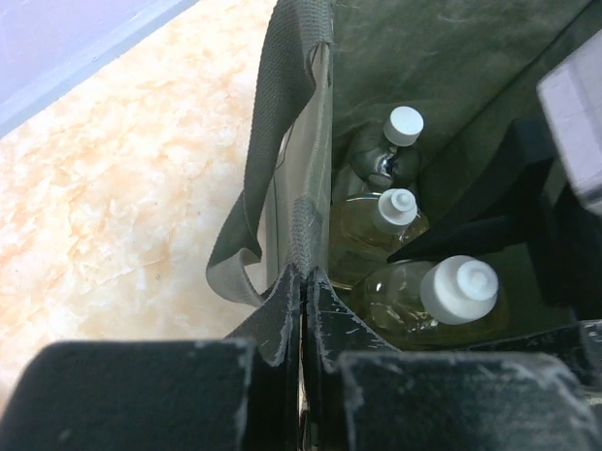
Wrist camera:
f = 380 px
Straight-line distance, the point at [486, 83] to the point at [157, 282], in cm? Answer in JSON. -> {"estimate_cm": 37.7}
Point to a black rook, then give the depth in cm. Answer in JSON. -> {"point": null, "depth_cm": null}
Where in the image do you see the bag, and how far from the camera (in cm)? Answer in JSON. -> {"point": [425, 52], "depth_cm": 29.6}
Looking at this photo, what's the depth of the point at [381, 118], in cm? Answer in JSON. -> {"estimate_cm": 36.0}
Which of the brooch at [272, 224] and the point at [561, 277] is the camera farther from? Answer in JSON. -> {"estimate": null}
